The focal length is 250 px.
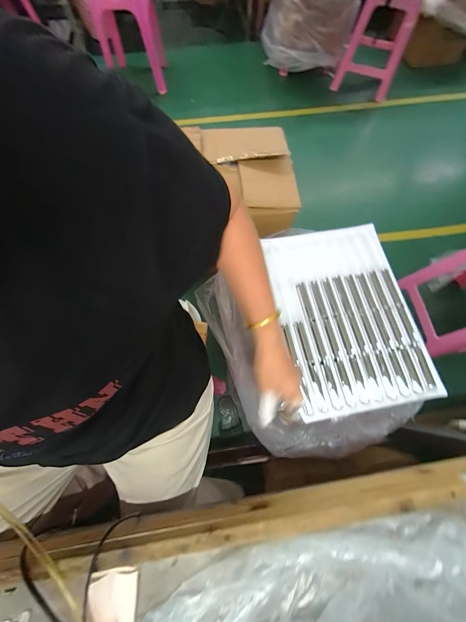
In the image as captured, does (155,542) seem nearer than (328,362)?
Yes

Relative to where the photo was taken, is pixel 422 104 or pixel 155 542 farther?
pixel 422 104

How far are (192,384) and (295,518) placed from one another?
22.1 cm

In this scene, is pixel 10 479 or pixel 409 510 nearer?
pixel 409 510

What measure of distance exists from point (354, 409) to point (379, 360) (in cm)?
11.8

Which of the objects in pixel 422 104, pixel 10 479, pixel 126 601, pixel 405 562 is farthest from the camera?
pixel 422 104

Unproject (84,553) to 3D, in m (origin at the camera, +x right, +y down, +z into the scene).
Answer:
(-0.186, 0.300, 0.315)

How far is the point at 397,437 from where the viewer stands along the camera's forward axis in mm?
838

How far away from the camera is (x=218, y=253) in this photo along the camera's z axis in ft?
1.074

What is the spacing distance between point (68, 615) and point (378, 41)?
9.210 feet

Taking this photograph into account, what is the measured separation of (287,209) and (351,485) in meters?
0.640

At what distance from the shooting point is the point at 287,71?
1.679 m

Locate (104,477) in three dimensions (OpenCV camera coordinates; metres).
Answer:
(-0.315, 0.405, 0.614)

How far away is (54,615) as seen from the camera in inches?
11.56

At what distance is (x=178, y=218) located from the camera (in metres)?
0.261

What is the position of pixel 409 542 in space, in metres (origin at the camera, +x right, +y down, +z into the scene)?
(0.204, 0.267, 0.298)

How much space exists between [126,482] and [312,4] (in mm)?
2461

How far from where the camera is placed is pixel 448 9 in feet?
5.248

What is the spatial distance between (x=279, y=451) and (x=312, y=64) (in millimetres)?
2189

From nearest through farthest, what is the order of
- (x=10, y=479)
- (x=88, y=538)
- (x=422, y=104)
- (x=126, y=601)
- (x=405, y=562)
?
(x=405, y=562), (x=126, y=601), (x=88, y=538), (x=10, y=479), (x=422, y=104)

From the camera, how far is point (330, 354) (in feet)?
1.746

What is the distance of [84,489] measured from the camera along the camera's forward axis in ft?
1.882

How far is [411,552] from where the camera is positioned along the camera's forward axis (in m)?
0.291
